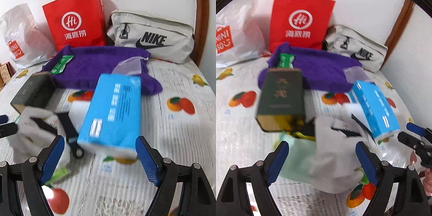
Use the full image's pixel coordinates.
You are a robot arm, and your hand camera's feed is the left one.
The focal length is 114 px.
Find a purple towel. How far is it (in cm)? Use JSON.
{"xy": [97, 66], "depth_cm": 35.8}
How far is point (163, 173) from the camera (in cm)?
6.1
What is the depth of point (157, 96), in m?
0.253
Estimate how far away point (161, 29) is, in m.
0.290
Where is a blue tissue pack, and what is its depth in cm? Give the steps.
Pixel: (112, 114)
Edge pixels: (87, 111), (140, 118)
Size in pixels = √((140 - 87)² + (118 - 111)²) = 53 px
Real size ≈ 8.5 cm
Distance from the camera = focal length × real size / size in pixels = 114 × 8.5 / 53 = 18.3 cm
